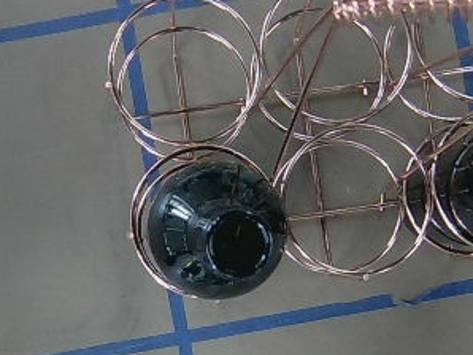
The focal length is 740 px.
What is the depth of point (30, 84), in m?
0.533
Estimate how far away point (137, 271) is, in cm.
53.2
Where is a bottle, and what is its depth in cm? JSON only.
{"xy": [216, 217], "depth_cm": 27.8}
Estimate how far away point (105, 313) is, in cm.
53.2
